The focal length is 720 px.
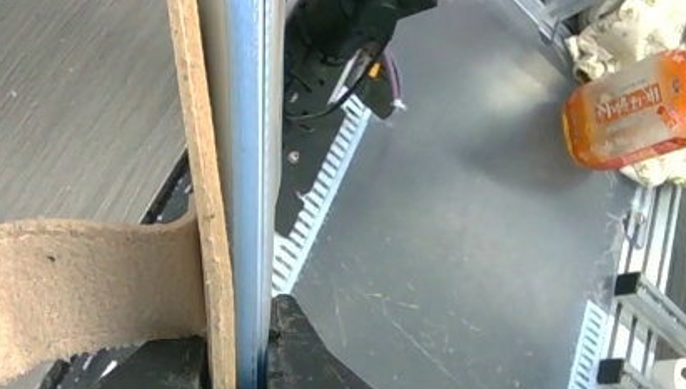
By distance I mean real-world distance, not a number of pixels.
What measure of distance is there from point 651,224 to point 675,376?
19.2 centimetres

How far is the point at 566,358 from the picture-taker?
792mm

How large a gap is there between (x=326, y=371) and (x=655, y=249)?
0.939 m

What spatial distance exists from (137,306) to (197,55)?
44 millimetres

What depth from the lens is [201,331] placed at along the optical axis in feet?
0.377

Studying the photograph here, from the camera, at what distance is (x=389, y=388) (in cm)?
63.2

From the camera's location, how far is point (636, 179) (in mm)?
956

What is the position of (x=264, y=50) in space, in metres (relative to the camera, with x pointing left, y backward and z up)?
(0.011, -0.099, 0.020)

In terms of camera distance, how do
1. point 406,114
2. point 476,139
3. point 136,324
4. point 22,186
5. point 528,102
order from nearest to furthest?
point 136,324, point 22,186, point 406,114, point 476,139, point 528,102

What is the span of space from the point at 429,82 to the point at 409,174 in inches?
4.49

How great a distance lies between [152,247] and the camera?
11.1cm

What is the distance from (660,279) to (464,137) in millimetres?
345

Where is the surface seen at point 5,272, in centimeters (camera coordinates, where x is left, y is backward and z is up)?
(5.5, -11.2, -1.3)

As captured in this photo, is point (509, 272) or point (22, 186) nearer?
point (22, 186)

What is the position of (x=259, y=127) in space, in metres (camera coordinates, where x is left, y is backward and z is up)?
(0.012, -0.099, 0.009)

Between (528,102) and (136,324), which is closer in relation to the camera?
(136,324)

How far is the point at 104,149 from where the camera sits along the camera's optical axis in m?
0.524

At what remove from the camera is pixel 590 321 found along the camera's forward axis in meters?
0.832

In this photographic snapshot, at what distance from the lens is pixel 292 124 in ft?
2.089

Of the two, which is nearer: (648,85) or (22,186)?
(22,186)

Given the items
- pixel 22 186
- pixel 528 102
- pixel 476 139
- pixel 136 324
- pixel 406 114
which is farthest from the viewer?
pixel 528 102

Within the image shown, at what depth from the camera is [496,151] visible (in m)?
0.809

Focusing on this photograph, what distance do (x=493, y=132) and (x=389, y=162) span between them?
6.51 inches
